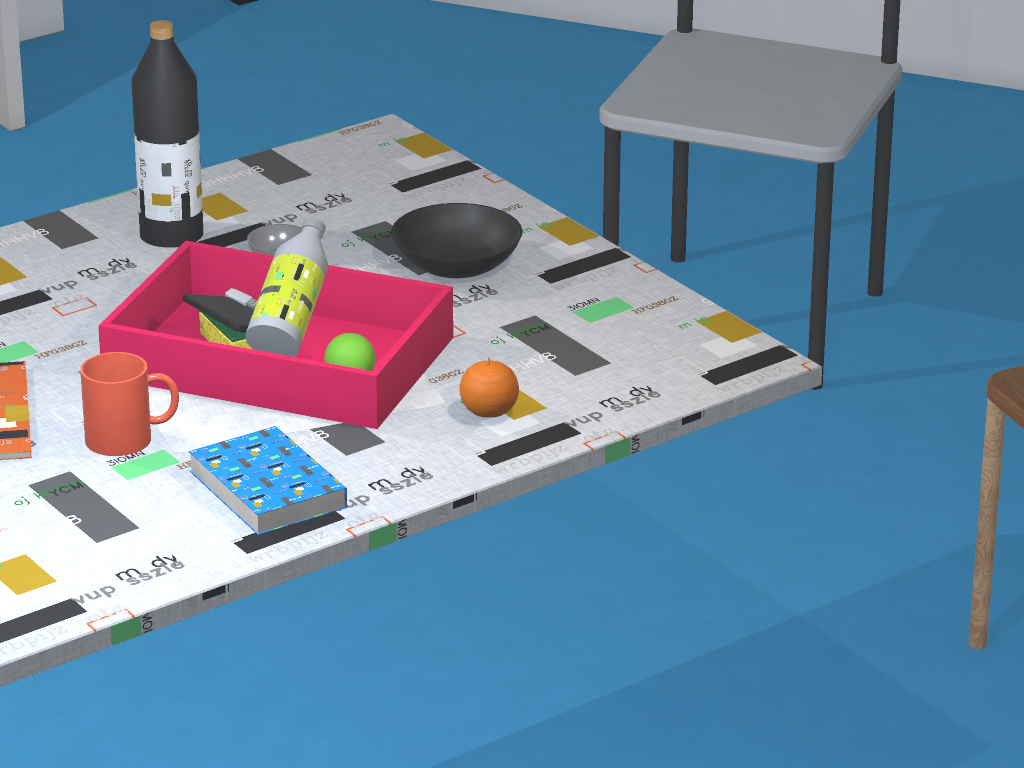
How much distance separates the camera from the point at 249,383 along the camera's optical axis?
429.8 cm

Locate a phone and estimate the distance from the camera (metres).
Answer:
[222,310], 4.379 metres

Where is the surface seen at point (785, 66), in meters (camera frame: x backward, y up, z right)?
(-6.034, 0.558, 0.481)

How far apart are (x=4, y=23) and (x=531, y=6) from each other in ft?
4.036

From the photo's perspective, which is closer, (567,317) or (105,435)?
(105,435)

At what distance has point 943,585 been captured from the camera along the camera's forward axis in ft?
17.692

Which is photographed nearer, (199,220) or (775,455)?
(199,220)

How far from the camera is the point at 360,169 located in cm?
492.8

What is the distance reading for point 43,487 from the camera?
162.73 inches

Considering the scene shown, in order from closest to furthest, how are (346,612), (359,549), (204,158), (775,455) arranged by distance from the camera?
(359,549) → (346,612) → (775,455) → (204,158)

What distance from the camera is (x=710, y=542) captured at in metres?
5.505

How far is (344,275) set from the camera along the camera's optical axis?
4478 mm

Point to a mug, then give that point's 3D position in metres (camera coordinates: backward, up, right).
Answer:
(120, 403), at (-4.167, -0.024, -0.475)

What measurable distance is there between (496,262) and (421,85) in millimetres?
2554

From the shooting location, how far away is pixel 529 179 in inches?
263.82

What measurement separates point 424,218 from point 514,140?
2.180 m

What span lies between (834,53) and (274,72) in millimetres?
1513

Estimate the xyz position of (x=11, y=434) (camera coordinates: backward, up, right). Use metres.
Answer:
(-4.227, -0.062, -0.616)

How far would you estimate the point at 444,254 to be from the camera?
15.353ft
